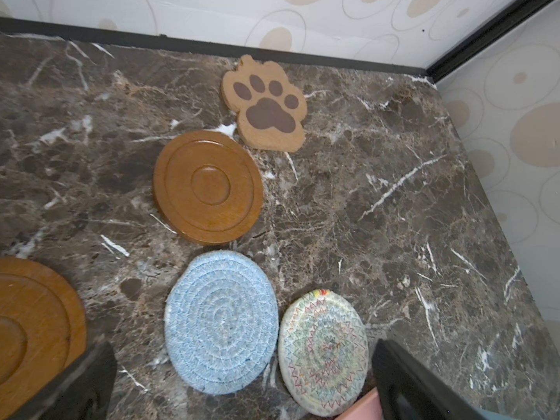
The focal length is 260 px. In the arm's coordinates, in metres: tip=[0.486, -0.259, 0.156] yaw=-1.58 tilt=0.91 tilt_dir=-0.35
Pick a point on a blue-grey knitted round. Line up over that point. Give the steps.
Blue-grey knitted round: pixel (221, 305)
Where the gripper would land: (175, 337)
Offset right in the image ~ 0.038 m
Offset up in the image ~ 0.023 m
Image right, in the arm's axes = (cos(yaw), sin(yaw)) = (cos(-1.58), sin(-1.58)) = (-0.009, -1.000)
Image up, in the arm's axes = (-sin(yaw), cos(yaw)) = (1.000, -0.009)
Move = offset right * image right + offset up * image up = 0.038 * (-0.009, -1.000) + 0.023 * (1.000, -0.009) = (0.023, -0.038) m
Goal = tip + move = (0.486, -0.259) + (0.023, -0.038) = (0.509, -0.297) m
Distance to move = sqrt(0.023**2 + (-0.038)**2) = 0.044 m
Lined up to begin with (within 0.02 m)? 0.044 >= 0.02, so no
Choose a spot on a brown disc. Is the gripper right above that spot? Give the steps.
Brown disc: pixel (208, 191)
Where the gripper would land: (175, 337)
Offset right in the image ~ 0.020 m
Offset up in the image ~ 0.121 m
Image right, in the arm's axes = (cos(yaw), sin(yaw)) = (cos(-1.58), sin(-1.58)) = (-0.009, -1.000)
Image up, in the arm's axes = (-sin(yaw), cos(yaw)) = (1.000, -0.009)
Move = offset right * image right + offset up * image up = 0.020 * (-0.009, -1.000) + 0.121 * (1.000, -0.009) = (0.121, -0.021) m
Goal = tip + move = (0.486, -0.259) + (0.121, -0.021) = (0.607, -0.280) m
Distance to move = sqrt(0.121**2 + (-0.021)**2) = 0.123 m
Lined up (within 0.02 m)? 0.123 >= 0.02, so no
